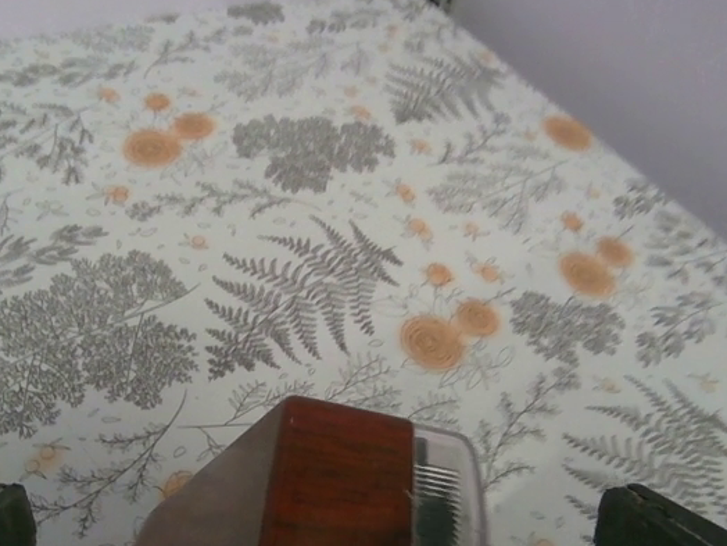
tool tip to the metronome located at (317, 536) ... 0.3 centimetres
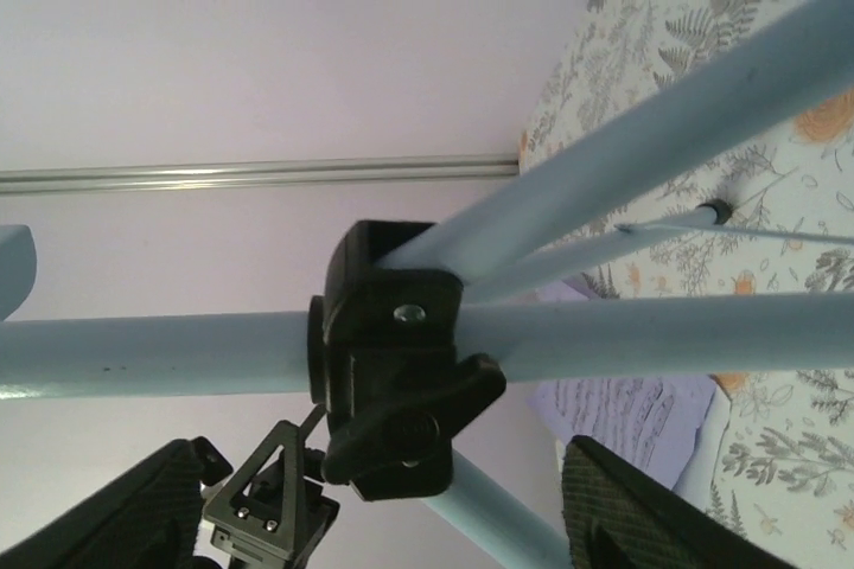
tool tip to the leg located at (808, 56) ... 8.9 centimetres
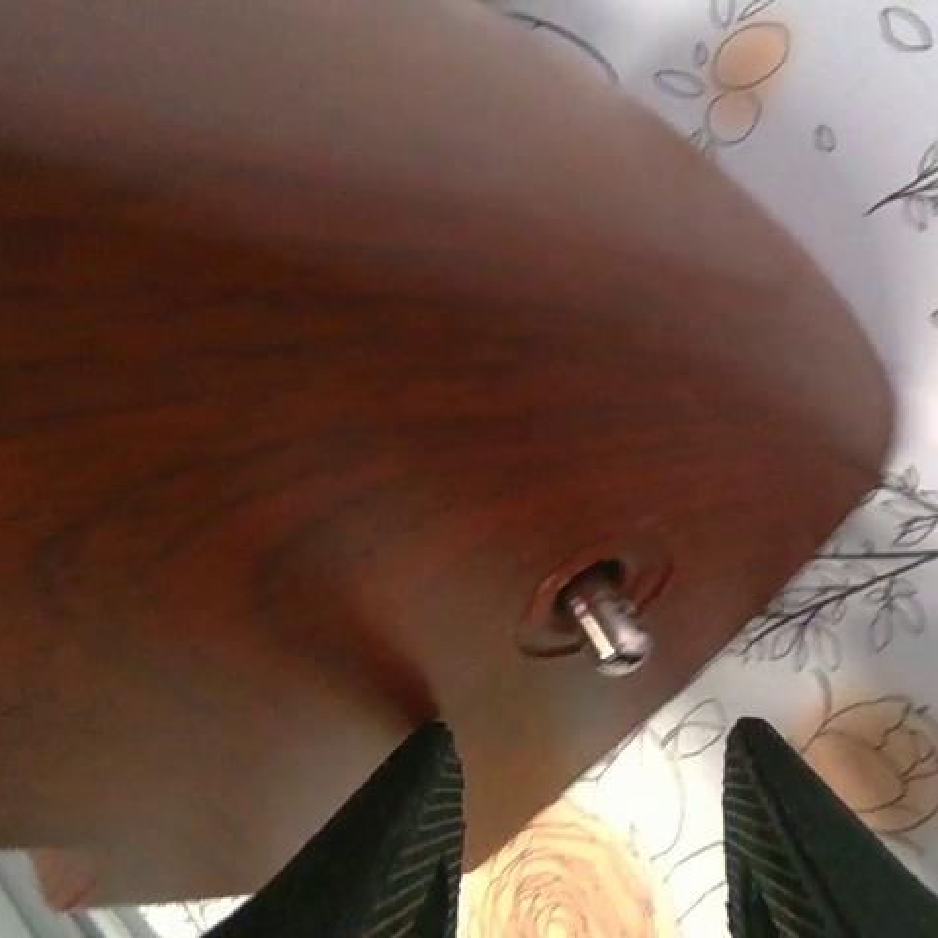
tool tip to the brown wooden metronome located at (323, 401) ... 5.6 centimetres
